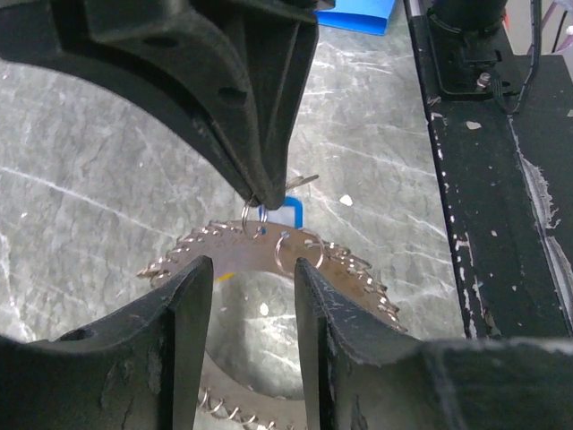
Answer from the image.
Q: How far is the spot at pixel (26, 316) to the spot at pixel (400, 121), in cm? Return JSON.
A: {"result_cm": 34.1}
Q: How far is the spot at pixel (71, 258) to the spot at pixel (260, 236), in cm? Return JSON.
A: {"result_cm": 20.1}
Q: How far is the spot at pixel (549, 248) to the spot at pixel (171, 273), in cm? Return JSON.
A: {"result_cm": 25.6}
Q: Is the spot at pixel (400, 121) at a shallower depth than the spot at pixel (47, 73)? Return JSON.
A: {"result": true}
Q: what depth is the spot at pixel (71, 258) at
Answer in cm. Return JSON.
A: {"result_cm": 29.8}
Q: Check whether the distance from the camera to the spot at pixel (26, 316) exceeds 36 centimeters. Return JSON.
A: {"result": false}
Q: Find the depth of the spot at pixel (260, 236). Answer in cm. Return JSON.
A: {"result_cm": 17.8}
